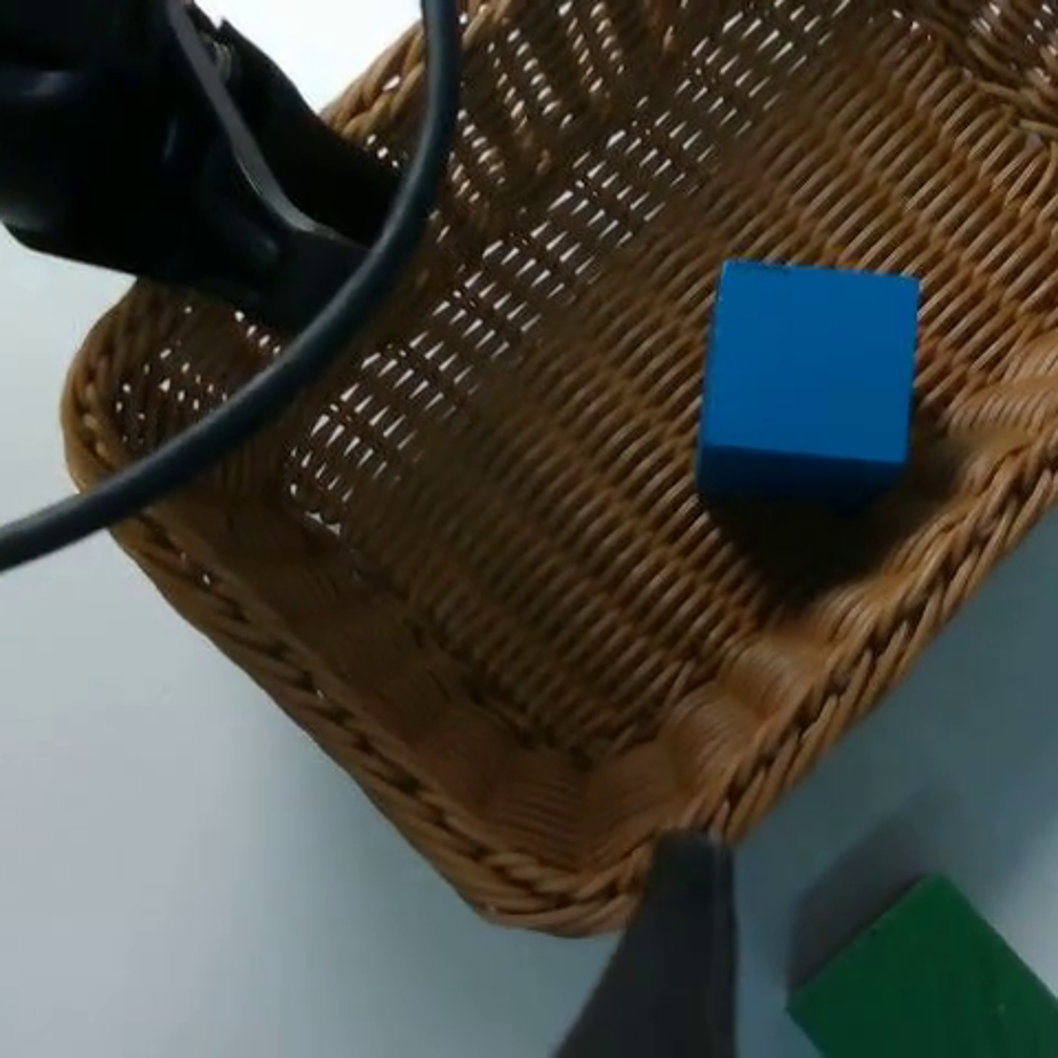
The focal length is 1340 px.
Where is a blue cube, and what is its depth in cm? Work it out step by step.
Position in the image: (807, 382)
Edge pixels: (798, 498), (818, 267)
Apparent size = √((818 - 798)² + (498 - 267)²) = 232 px
True size ≈ 6.2 cm
Distance from the camera = focal length · true size / apparent size = 1340 · 6.2 / 232 = 35.8 cm
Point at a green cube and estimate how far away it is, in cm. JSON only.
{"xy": [933, 984], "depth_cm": 30.9}
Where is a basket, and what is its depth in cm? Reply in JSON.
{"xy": [611, 772], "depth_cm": 35.7}
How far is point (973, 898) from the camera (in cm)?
36.1
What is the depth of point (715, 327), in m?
0.34
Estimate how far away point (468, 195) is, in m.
0.39
